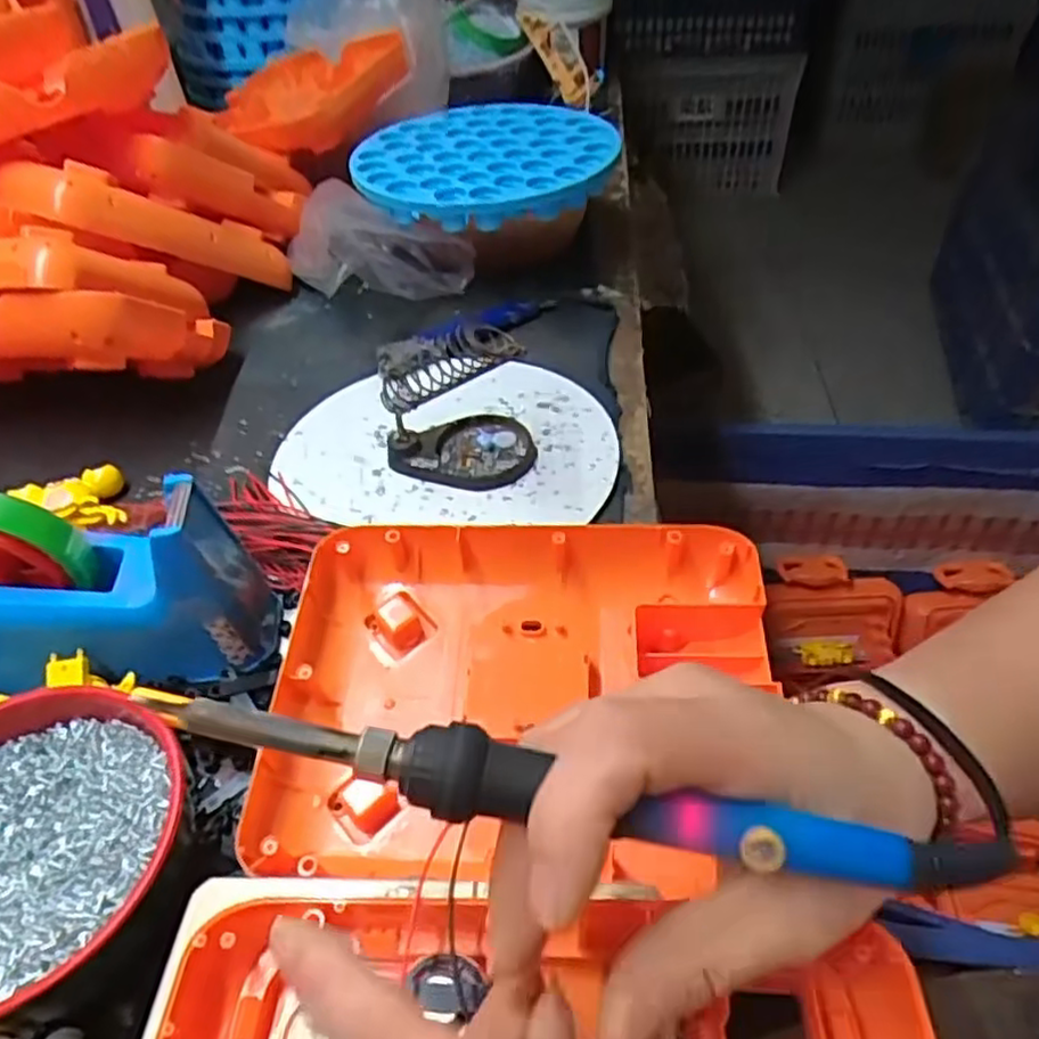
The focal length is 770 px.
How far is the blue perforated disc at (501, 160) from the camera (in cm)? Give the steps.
Opposite edges: (349, 176), (620, 160)
Real size ≈ 23.1 cm
Apparent size = √((620 - 349)² + (176 - 160)²) = 271 px
Depth = focal length · real size / apparent size = 770 · 23.1 / 271 = 65.6 cm
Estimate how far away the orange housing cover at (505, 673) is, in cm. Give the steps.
Opposite edges: (274, 687), (781, 687)
Real size ≈ 24.0 cm
Apparent size = 781 - 274 = 507 px
Depth = focal length · real size / apparent size = 770 · 24.0 / 507 = 36.4 cm
